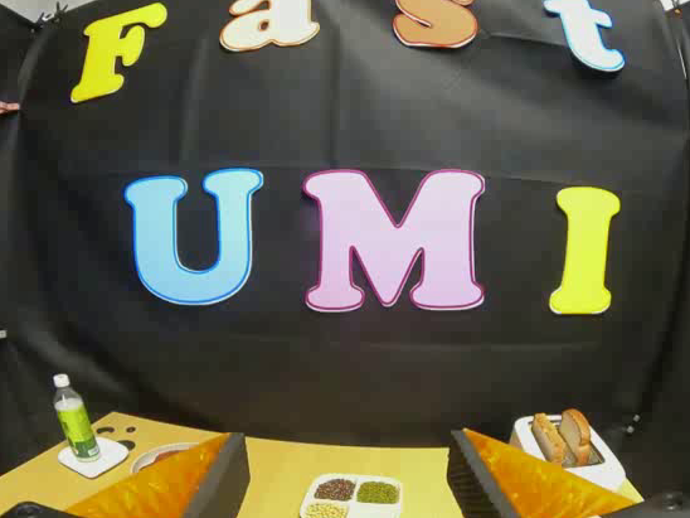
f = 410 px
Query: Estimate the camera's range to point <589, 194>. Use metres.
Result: About 0.776 metres
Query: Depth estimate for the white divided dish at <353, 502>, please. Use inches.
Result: About 21.4 inches
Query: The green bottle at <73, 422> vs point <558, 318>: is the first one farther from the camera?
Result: No
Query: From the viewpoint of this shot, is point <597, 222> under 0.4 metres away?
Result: No
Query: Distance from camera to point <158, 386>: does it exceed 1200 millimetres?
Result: No
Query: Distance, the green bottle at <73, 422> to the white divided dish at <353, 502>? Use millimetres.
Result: About 544 millimetres
